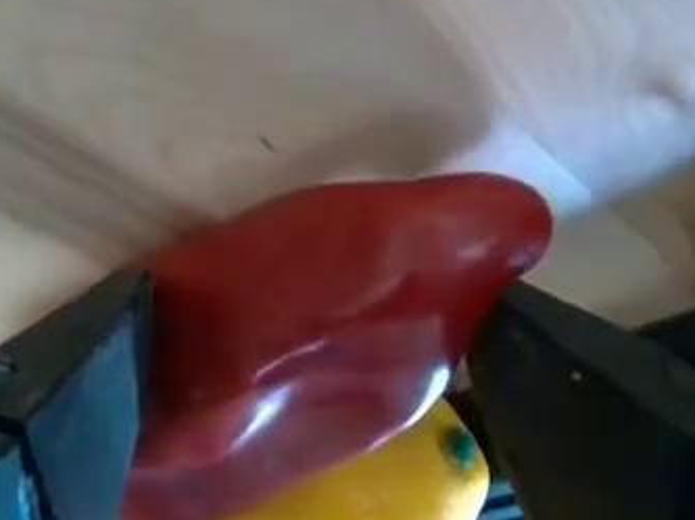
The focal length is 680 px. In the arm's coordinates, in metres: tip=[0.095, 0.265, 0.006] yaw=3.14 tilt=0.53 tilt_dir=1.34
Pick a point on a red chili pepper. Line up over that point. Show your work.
Red chili pepper: pixel (328, 295)
Going straight down, the gripper lands at: (322, 290)
Gap right in the image ≈ 0.001 m
Gap up in the image ≈ 0.015 m
Image right, in the arm's axes = (cos(yaw), sin(yaw)) = (cos(3.14), sin(3.14)) = (-1.000, 0.002)
Image up, in the arm's axes = (-sin(yaw), cos(yaw)) = (-0.002, -1.000)
Move = gap right · image right + gap up · image up = 0.001 · (-1.000, 0.002) + 0.015 · (-0.002, -1.000) = (-0.001, -0.015) m
New position = tip + move = (0.095, 0.265) + (-0.001, -0.015) = (0.094, 0.250) m
Distance to move = √((-0.001)² + (-0.015)²) = 0.015 m
Lined up already (within 0.02 m)? 0.015 < 0.02, so yes
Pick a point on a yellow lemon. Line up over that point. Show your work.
Yellow lemon: pixel (393, 502)
Going straight down, the gripper lands at: (322, 290)
Gap right in the image ≈ 0.015 m
Gap up in the image ≈ -0.022 m
Image right, in the arm's axes = (cos(yaw), sin(yaw)) = (cos(3.14), sin(3.14)) = (-1.000, 0.002)
Image up, in the arm's axes = (-sin(yaw), cos(yaw)) = (-0.002, -1.000)
Move = gap right · image right + gap up · image up = 0.015 · (-1.000, 0.002) + (-0.022) · (-0.002, -1.000) = (-0.015, 0.022) m
New position = tip + move = (0.095, 0.265) + (-0.015, 0.022) = (0.080, 0.287) m
Distance to move = √((-0.015)² + 0.022²) = 0.027 m
Lined up already (within 0.02 m)? 0.027 ≥ 0.02, so no
